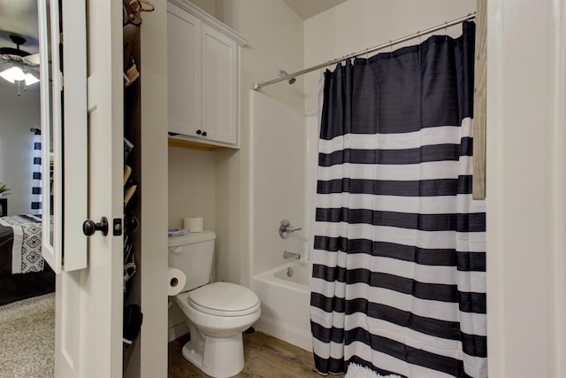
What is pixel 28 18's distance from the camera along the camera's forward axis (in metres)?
2.54

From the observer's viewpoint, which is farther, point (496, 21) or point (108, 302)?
point (108, 302)

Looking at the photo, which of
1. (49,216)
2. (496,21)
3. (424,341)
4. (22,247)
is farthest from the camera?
(22,247)

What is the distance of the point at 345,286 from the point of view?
5.48ft

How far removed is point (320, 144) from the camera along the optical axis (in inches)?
71.9

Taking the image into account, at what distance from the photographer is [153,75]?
115 centimetres

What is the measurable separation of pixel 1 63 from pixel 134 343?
12.6 ft

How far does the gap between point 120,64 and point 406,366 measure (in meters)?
1.86

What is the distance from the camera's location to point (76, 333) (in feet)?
3.44

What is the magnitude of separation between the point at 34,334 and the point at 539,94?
2912mm

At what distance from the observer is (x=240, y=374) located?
1.63 metres

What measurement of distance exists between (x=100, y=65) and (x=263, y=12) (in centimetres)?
196

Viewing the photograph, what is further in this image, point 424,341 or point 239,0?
point 239,0

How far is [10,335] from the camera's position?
6.45ft

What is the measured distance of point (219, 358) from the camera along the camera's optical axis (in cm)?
162

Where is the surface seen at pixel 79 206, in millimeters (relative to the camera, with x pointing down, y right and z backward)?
(57, -662, -907)

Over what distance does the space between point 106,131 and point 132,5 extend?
587mm

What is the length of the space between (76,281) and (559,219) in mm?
1315

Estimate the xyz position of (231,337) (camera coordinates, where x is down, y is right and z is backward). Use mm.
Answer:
(885, -308, -1663)

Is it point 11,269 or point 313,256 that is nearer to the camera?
point 313,256

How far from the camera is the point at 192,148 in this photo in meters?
2.17

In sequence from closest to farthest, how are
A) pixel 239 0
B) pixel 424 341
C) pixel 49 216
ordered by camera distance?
pixel 49 216 < pixel 424 341 < pixel 239 0

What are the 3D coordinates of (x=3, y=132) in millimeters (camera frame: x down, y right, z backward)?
(-776, -3835, -3826)
